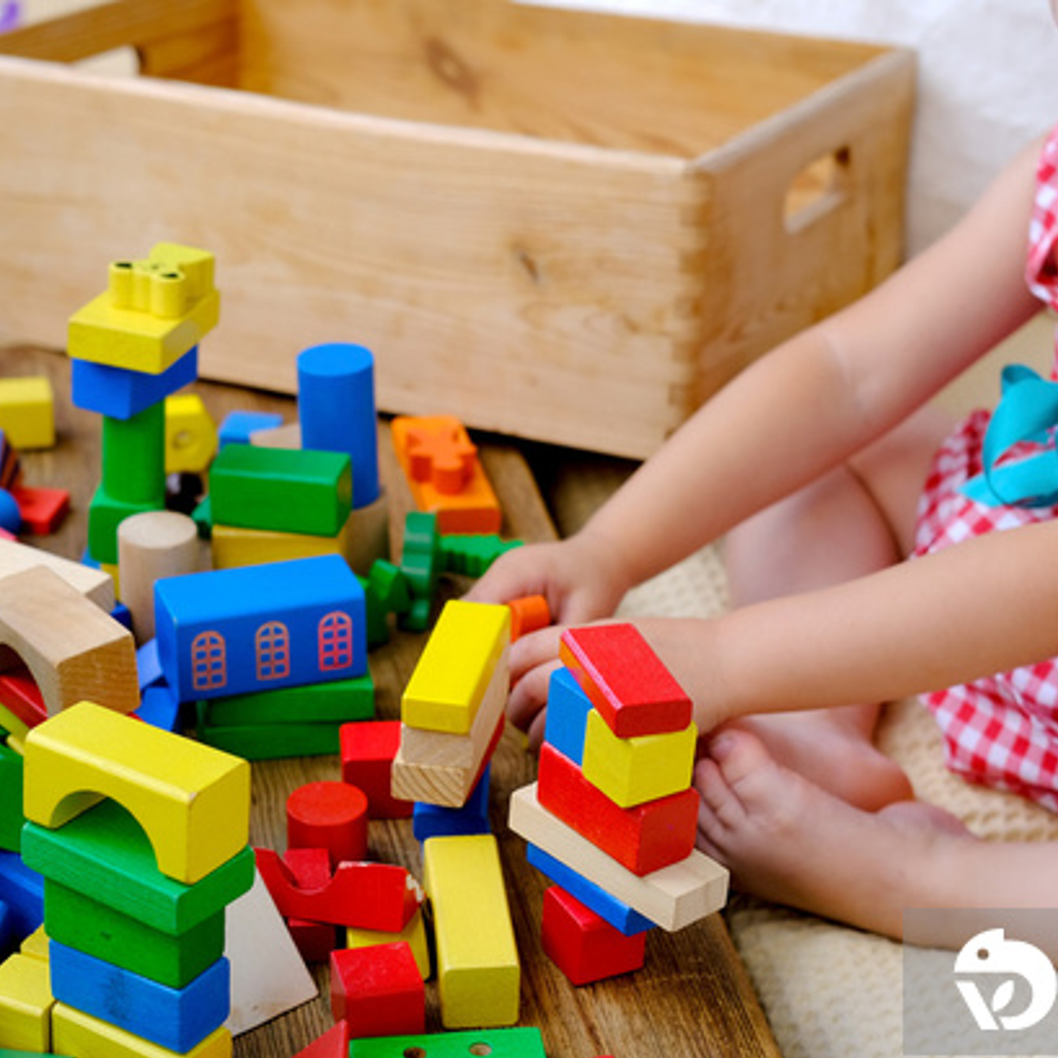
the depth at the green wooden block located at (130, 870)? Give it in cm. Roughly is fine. The camera is 81 cm from the green wooden block located at (130, 870).
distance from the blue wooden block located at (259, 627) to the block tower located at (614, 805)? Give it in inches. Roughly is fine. My estimate is 8 in.
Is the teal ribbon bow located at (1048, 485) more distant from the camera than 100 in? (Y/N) N
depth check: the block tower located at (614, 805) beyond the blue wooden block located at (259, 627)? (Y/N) N
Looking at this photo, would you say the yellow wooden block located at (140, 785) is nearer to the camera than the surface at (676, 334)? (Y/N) Y
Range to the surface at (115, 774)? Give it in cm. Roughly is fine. About 80 cm.
